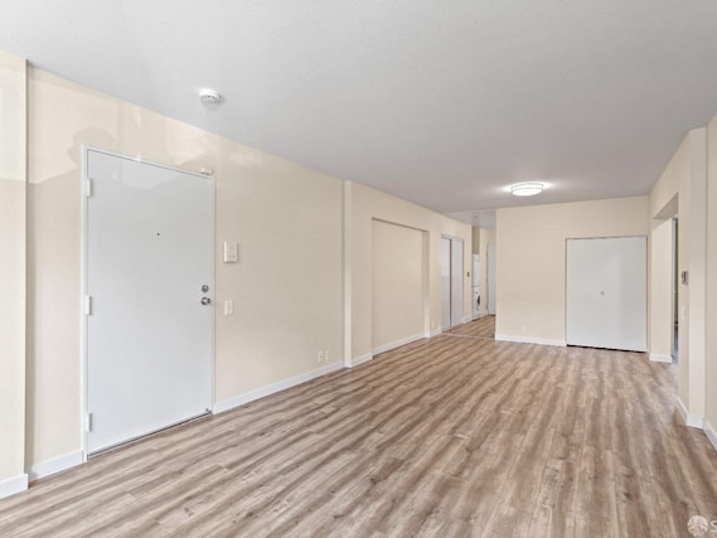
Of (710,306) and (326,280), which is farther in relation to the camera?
(326,280)

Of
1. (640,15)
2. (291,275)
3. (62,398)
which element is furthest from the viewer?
(291,275)

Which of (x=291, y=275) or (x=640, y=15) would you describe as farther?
(x=291, y=275)

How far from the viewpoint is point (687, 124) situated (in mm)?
3018

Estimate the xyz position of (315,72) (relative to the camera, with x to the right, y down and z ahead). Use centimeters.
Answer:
(-27, -124, 234)

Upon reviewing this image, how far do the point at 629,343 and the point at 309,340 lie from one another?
17.7 feet

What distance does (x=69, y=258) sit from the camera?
8.44 feet

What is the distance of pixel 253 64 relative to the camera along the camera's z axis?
7.46 ft

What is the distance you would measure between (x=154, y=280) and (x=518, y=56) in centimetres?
305

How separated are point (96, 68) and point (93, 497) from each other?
2629 mm

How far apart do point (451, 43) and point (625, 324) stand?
6107mm

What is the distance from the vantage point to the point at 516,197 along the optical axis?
596 cm

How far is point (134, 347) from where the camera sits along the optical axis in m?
2.92

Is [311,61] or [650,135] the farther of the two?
[650,135]

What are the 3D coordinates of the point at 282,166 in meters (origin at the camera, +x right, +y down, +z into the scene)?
(-0.85, -1.15, 4.19)

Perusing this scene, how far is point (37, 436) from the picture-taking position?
7.93 feet

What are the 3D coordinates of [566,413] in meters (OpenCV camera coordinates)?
(1.98, 1.37, 3.45)

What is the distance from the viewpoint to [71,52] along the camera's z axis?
2217 millimetres

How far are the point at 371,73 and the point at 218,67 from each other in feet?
3.10

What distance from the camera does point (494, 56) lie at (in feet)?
6.97

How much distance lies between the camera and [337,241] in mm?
5062

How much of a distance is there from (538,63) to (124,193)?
9.89 feet

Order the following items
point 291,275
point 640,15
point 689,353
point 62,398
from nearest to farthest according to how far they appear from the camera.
point 640,15
point 62,398
point 689,353
point 291,275
